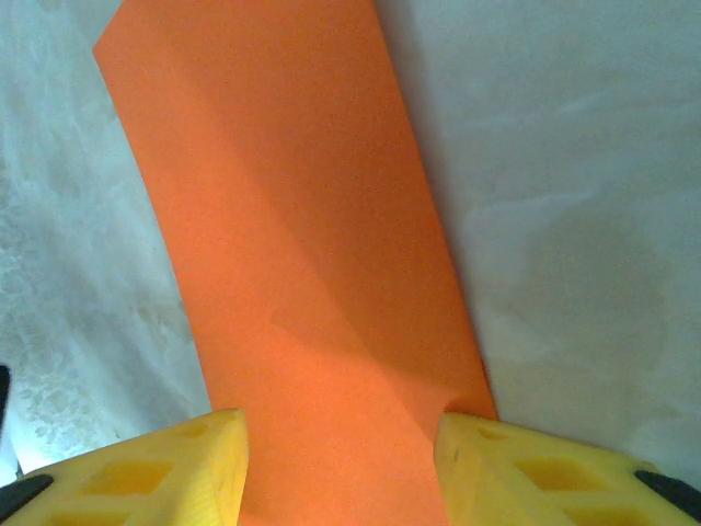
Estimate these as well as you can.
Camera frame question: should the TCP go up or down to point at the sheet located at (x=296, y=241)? up
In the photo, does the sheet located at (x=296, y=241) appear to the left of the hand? Yes
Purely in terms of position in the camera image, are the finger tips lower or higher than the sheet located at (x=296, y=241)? Lower
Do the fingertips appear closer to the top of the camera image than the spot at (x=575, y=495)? Yes
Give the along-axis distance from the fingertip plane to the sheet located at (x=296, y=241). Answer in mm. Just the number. 27
